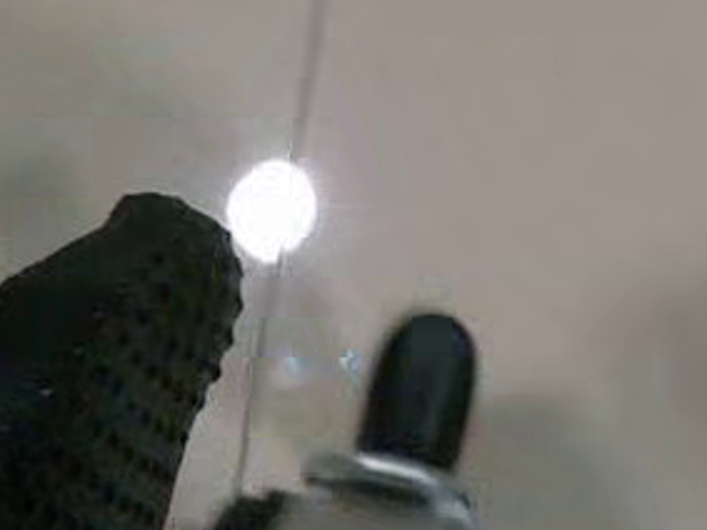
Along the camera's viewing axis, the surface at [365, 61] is 59.8cm out.
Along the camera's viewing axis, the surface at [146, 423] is 8.4cm out.
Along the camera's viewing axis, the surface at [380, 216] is 60.0cm out.
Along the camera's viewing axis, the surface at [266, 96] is 60.7cm out.
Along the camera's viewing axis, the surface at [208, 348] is 9.8cm out.
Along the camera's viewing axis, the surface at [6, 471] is 6.8cm out.
